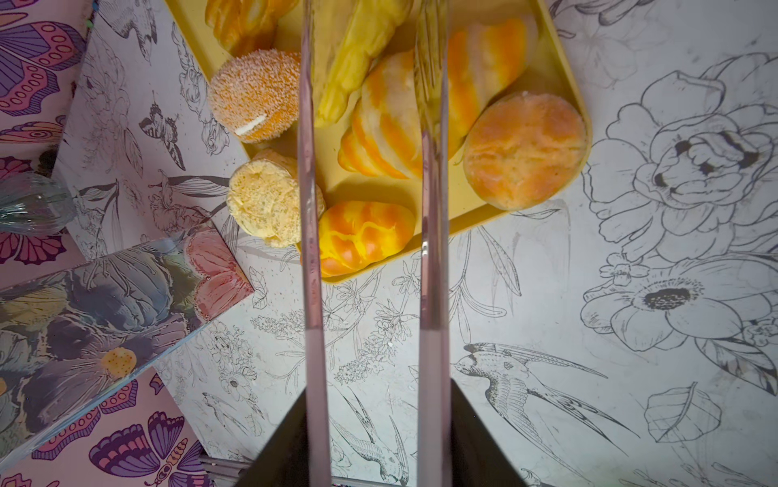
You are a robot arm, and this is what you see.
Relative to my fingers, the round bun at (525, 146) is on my right.
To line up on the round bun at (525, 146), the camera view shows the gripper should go up.
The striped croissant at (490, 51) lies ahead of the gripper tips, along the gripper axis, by 4.9 inches.
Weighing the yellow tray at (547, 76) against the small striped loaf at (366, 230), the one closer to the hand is the small striped loaf.
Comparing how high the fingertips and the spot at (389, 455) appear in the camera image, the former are higher.
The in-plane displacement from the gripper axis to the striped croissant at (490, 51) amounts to 2.4 inches to the right and 4.2 inches up.
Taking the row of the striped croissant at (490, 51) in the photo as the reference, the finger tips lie below it.
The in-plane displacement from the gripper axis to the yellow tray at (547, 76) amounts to 4.0 inches to the right and 3.8 inches up.
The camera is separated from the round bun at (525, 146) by 6.2 inches.
